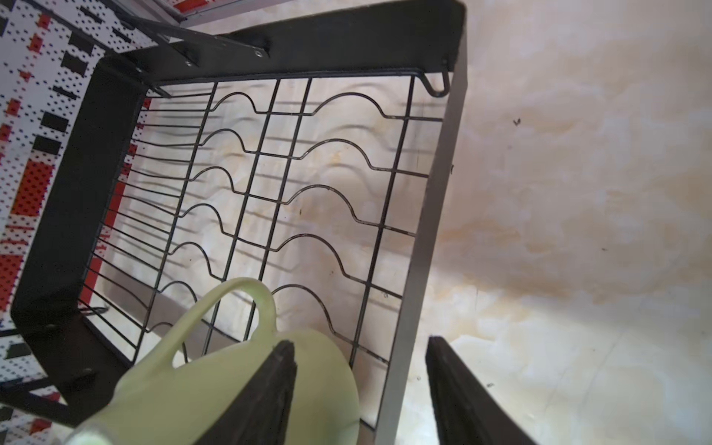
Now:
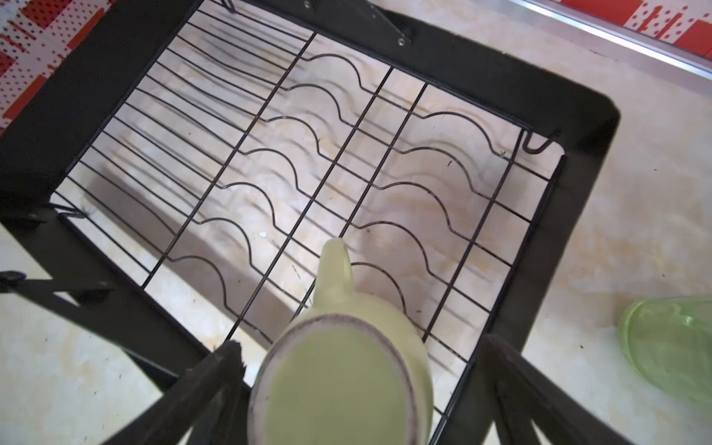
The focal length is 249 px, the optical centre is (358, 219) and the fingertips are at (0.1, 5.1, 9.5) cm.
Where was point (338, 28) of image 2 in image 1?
[226, 69]
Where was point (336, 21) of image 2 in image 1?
[222, 62]
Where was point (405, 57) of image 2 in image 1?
[282, 64]
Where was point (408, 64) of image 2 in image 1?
[287, 69]
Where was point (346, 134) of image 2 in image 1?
[252, 163]
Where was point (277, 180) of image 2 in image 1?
[216, 227]
